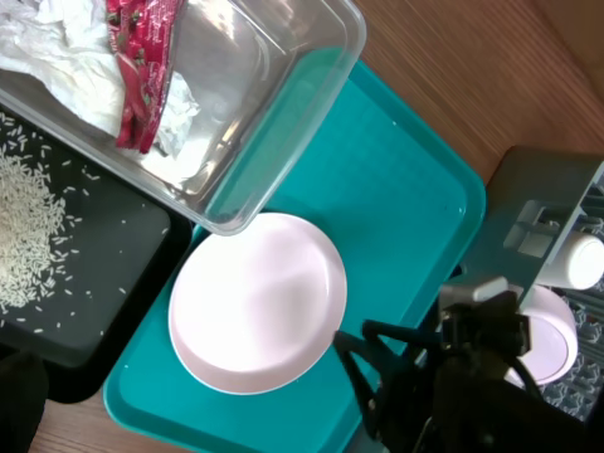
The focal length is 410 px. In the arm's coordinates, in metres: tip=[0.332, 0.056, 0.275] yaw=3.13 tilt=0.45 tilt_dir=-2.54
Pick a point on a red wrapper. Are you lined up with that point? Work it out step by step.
Red wrapper: at (142, 19)
Going straight down, the gripper lands at: (122, 203)
Gap right in the image ≈ 0.014 m
Gap up in the image ≈ 0.136 m
Image right, in the arm's axes = (cos(yaw), sin(yaw)) = (cos(3.13), sin(3.13)) = (-1.000, 0.012)
Image up, in the arm's axes = (-sin(yaw), cos(yaw)) = (-0.012, -1.000)
Move = gap right · image right + gap up · image up = 0.014 · (-1.000, 0.012) + 0.136 · (-0.012, -1.000) = (-0.016, -0.136) m
Target = tip + move = (0.332, 0.056) + (-0.016, -0.136) = (0.316, -0.080) m
Length of the move = √((-0.016)² + (-0.136)²) = 0.137 m
Lined up (within 0.02 m)? 0.137 ≥ 0.02, so no
